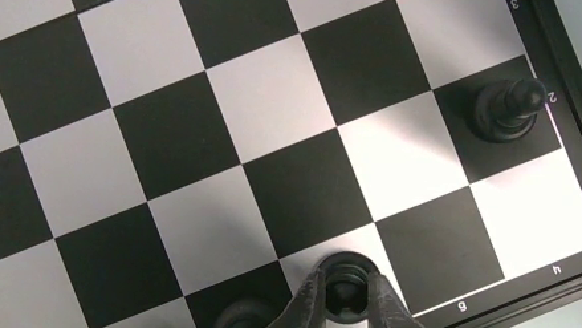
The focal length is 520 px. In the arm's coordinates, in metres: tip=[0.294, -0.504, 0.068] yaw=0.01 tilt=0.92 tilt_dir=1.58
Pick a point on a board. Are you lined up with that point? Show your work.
Board: pixel (198, 92)
Spot straight below the gripper: (348, 266)
Offset right in the picture ≈ -0.051 m
Offset up in the picture ≈ 0.060 m
Picture right, in the arm's axes = (cos(yaw), sin(yaw)) = (cos(0.01), sin(0.01)) = (1.000, 0.010)
Picture up, in the arm's axes = (-sin(yaw), cos(yaw)) = (-0.010, 1.000)
Move = offset right × picture right + offset up × picture up = -0.051 × (1.000, 0.010) + 0.060 × (-0.010, 1.000) = (-0.052, 0.059) m
Target = tip + move = (0.294, -0.504) + (-0.052, 0.059) = (0.242, -0.445) m
Distance to move = √((-0.052)² + 0.059²) = 0.079 m
Lined up (within 0.02 m)? 0.079 ≥ 0.02, so no
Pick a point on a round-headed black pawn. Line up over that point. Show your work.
Round-headed black pawn: pixel (507, 106)
Spot straight below the gripper: (348, 266)
Offset right in the picture ≈ 0.051 m
Offset up in the picture ≈ 0.050 m
Picture right, in the arm's axes = (cos(yaw), sin(yaw)) = (cos(0.01), sin(0.01)) = (1.000, 0.010)
Picture up, in the arm's axes = (-sin(yaw), cos(yaw)) = (-0.010, 1.000)
Move = offset right × picture right + offset up × picture up = 0.051 × (1.000, 0.010) + 0.050 × (-0.010, 1.000) = (0.050, 0.051) m
Target = tip + move = (0.294, -0.504) + (0.050, 0.051) = (0.344, -0.453) m
Distance to move = √(0.050² + 0.051²) = 0.071 m
Lined up to begin with (within 0.02 m)? 0.071 ≥ 0.02, so no
